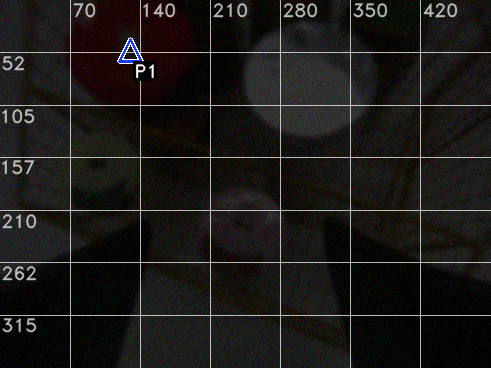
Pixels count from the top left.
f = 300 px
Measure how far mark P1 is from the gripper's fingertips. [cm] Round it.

10

